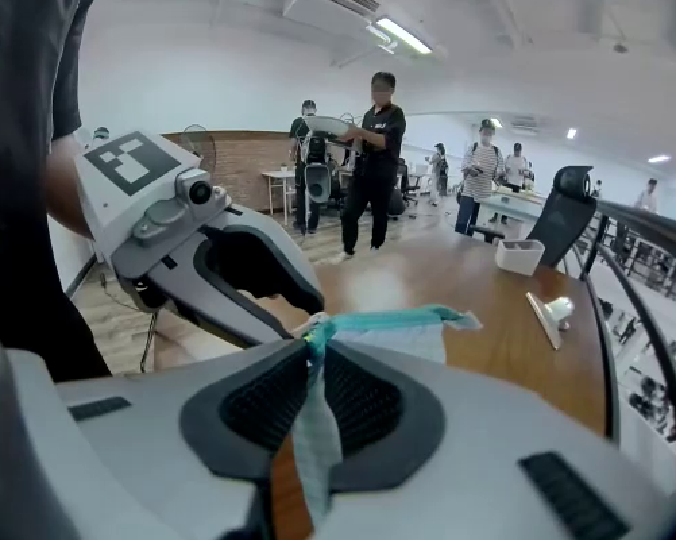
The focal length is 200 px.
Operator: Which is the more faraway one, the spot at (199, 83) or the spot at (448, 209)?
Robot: the spot at (448, 209)
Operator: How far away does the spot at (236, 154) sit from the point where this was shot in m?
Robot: about 2.55 metres
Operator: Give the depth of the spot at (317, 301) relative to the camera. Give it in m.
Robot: about 0.15 metres
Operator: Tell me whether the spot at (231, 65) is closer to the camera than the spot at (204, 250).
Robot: no
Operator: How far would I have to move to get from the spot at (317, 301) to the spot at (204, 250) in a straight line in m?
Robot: about 0.09 metres
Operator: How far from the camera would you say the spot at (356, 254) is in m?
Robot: about 2.24 metres
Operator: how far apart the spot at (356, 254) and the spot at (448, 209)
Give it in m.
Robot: about 3.56 metres
